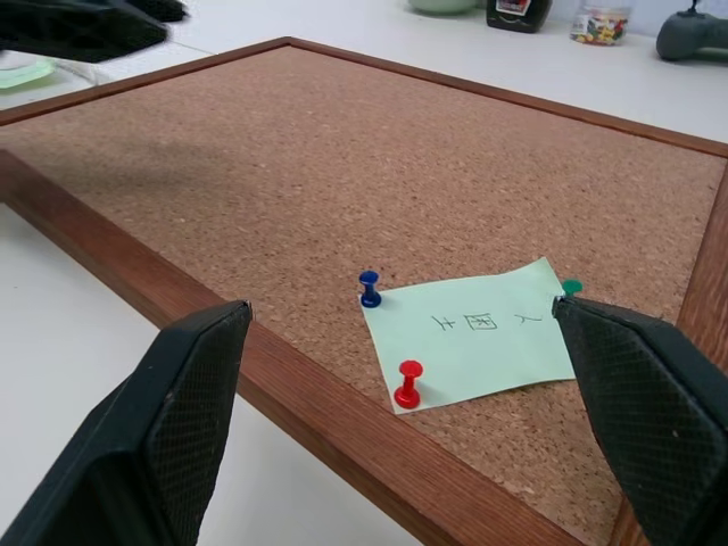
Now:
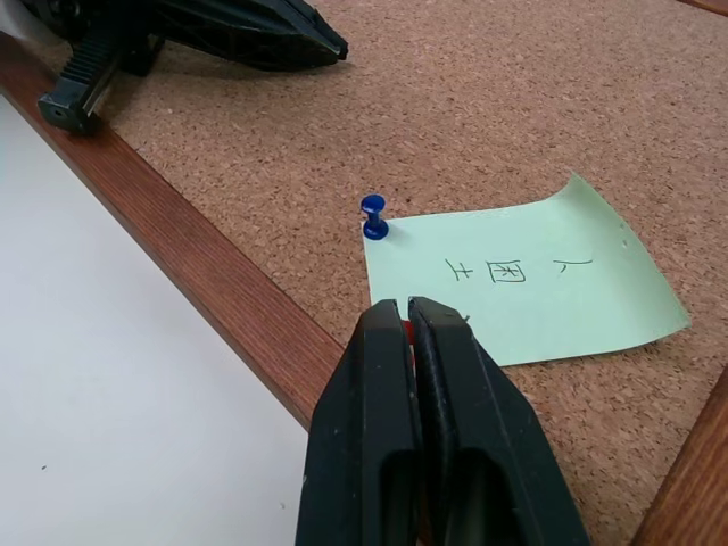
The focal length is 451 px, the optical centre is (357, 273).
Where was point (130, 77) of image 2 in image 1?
[143, 196]
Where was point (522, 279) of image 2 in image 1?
[494, 326]
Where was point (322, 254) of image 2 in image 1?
[330, 322]
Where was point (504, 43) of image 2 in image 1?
[448, 154]
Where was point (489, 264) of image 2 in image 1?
[467, 317]
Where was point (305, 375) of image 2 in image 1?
[332, 417]
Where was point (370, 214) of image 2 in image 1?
[367, 286]
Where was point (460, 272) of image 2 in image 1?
[445, 324]
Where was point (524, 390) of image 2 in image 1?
[512, 411]
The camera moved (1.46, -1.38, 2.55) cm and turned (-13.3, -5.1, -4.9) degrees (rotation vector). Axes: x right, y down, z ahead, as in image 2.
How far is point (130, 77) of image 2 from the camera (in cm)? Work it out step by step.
Match in image 1: (143, 196)
Lens distortion: small
With the camera's turn undone = (143, 196) rotated by (13.3, 5.1, 4.9) degrees = (189, 69)
Disparity in x = 189 - 130 = 59 px
Pixels from centre = 189 - 357 = -168 px
Depth = (focal length · move right - pixels from centre · move ahead) / disparity = (451 · 1.46 - (-168) · 2.55) / 59 = (658.46 - (-428.4)) / 59 = 1086.86 / 59 = 18.4 cm
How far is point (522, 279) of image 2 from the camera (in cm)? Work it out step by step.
Match in image 1: (494, 326)
Lens distortion: small
With the camera's turn undone = (494, 326) rotated by (13.3, 5.1, 4.9) degrees = (538, 235)
Disparity in y = 235 - 279 = -44 px
Pixels from centre = 235 - 273 = -38 px
Depth = (focal length · move down - pixels from centre · move ahead) / disparity = (451 · (-1.38) - (-38) · 2.55) / (-44) = (-622.38 - (-96.9)) / (-44) = -525.48 / (-44) = 11.9 cm
